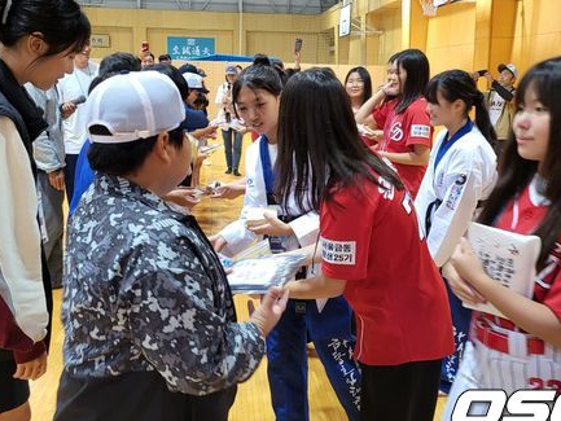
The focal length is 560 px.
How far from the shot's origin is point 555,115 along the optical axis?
139 centimetres

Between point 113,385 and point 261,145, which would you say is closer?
point 113,385

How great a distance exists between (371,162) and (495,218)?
1.28 ft

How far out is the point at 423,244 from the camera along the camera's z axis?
5.92ft

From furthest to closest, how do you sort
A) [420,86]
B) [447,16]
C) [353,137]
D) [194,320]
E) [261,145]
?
[447,16] → [420,86] → [261,145] → [353,137] → [194,320]

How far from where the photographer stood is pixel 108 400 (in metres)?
1.15

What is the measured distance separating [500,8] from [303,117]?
1143 cm

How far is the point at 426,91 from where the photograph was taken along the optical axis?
314cm

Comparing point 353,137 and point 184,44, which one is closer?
point 353,137

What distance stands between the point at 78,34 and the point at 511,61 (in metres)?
11.8

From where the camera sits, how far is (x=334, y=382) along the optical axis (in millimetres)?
2332

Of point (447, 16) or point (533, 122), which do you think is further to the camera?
point (447, 16)

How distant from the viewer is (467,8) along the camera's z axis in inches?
542

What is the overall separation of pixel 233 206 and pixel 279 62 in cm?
198

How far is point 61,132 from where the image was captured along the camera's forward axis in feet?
13.4

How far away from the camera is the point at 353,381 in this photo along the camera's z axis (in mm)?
2288

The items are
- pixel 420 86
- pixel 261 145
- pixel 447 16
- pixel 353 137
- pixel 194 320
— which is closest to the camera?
pixel 194 320

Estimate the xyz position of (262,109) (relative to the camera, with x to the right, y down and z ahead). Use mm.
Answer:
(-81, -447, 2502)

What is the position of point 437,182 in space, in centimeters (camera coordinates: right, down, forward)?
(81, -15, 295)

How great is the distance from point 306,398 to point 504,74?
793 cm

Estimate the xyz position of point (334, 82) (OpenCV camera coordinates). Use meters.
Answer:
(0.17, -0.40, 1.75)

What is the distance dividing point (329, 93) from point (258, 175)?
34.9 inches

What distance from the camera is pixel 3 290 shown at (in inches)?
56.9
